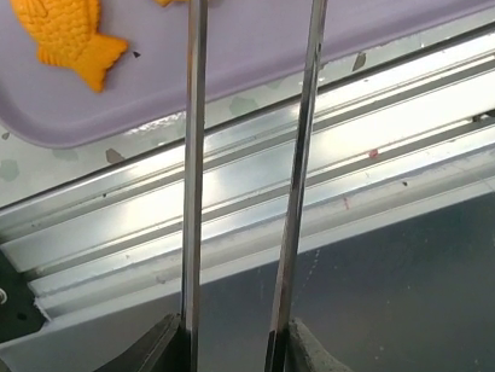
### Which way is the fish from the fingertips, left or right, and how far?
A. 77 millimeters right B. 77 millimeters left
B.

### Looking down the gripper's axis, how far ahead of the tips is the fish?
A. 575 millimeters B. 64 millimeters C. 133 millimeters D. 277 millimeters
C.

